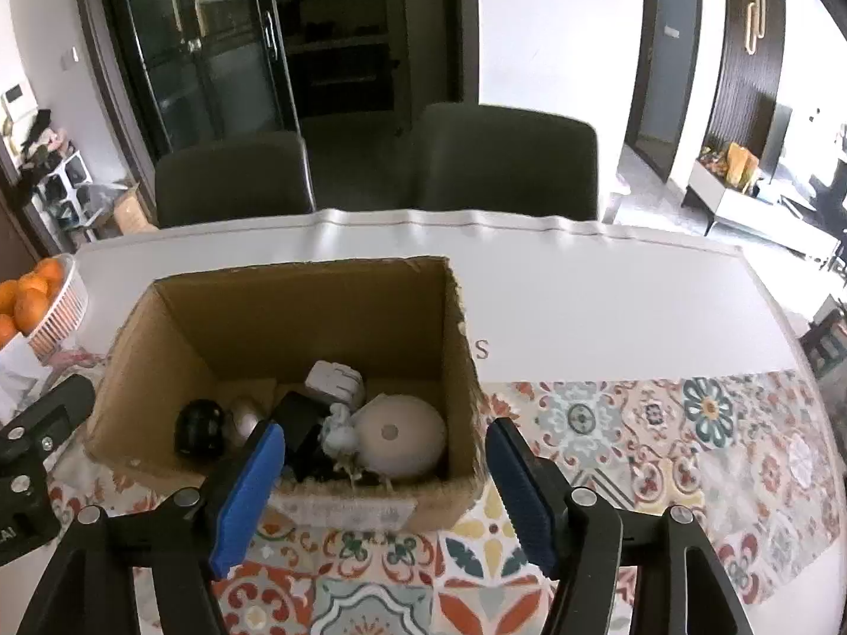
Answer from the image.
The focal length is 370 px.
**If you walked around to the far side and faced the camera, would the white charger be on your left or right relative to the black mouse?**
Left.

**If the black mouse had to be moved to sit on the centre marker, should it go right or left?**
Right.

